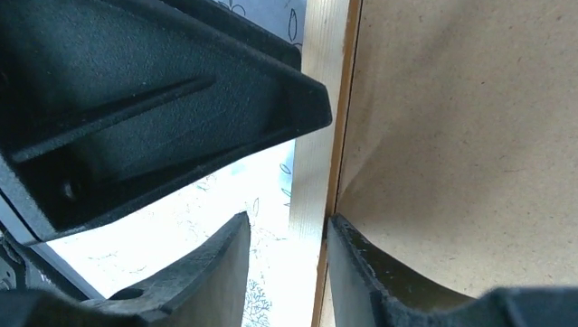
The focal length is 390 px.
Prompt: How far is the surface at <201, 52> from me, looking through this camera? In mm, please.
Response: 96 millimeters.

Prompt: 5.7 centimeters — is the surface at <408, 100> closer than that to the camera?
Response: No.

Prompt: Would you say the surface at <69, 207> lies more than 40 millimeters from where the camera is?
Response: Yes.

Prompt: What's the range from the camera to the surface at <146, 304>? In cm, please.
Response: 6.3 centimeters.

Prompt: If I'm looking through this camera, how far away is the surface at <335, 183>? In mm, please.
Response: 148 millimeters.

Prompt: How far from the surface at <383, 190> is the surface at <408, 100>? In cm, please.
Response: 3.3 centimeters.

